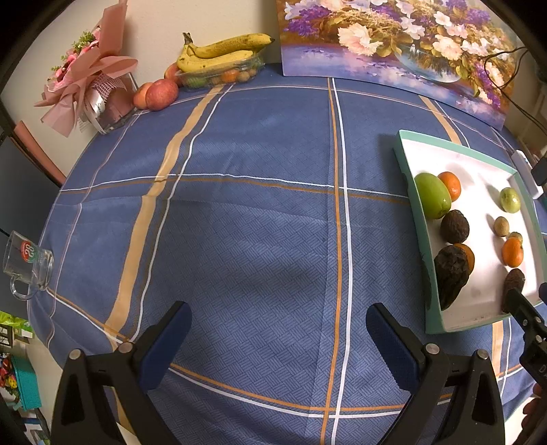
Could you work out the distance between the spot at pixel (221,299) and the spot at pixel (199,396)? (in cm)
9.6 centimetres
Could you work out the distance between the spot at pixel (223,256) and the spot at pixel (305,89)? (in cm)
31.5 centimetres
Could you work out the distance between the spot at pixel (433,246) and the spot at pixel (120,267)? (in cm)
35.1 centimetres
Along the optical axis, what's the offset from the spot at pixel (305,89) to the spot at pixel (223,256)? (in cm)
-10.4 centimetres
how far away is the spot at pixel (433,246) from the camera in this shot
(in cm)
17.1 centimetres
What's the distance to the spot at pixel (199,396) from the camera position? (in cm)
14.0 centimetres
